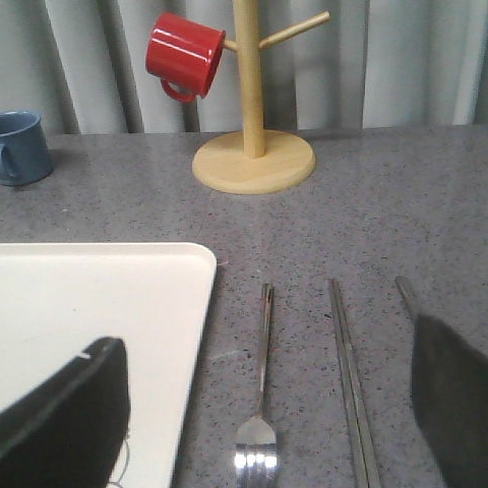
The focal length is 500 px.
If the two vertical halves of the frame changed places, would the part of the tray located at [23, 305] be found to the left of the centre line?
No.
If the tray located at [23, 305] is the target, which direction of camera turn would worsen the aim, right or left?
Right.
